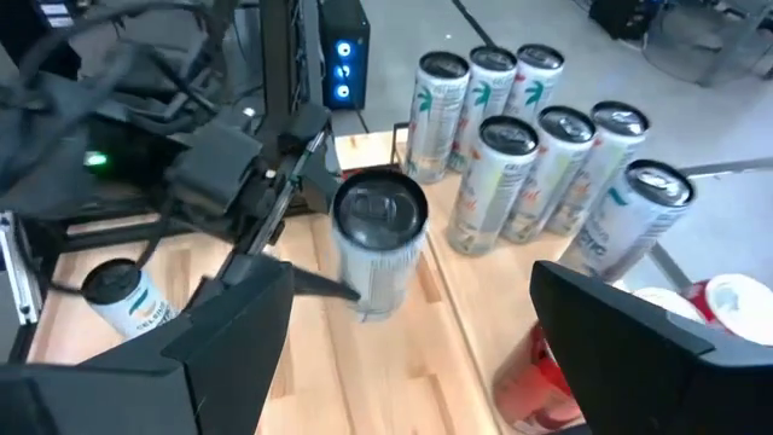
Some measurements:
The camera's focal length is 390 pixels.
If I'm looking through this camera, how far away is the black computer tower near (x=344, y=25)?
187.3 centimeters

